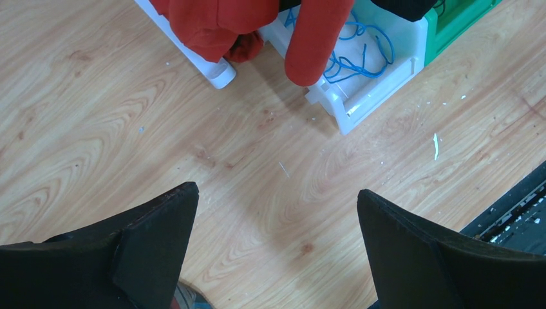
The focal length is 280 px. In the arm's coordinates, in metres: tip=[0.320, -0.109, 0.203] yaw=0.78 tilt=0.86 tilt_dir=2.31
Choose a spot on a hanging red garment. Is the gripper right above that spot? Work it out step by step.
Hanging red garment: pixel (315, 38)
Going straight down, the gripper lands at: (270, 169)
Offset right in the picture ≈ 0.022 m
Offset up in the picture ≈ 0.089 m
Picture right, in the arm's axes = (cos(yaw), sin(yaw)) = (cos(0.78), sin(0.78)) = (0.711, 0.703)
Picture up, in the arm's axes = (-sin(yaw), cos(yaw)) = (-0.703, 0.711)
Move = offset right × picture right + offset up × picture up = 0.022 × (0.711, 0.703) + 0.089 × (-0.703, 0.711) = (-0.047, 0.079) m
New position = tip + move = (0.320, -0.109) + (-0.047, 0.079) = (0.273, -0.030) m
Length of the move = √((-0.047)² + 0.079²) = 0.092 m
Lined up (within 0.02 m)? 0.092 ≥ 0.02, so no
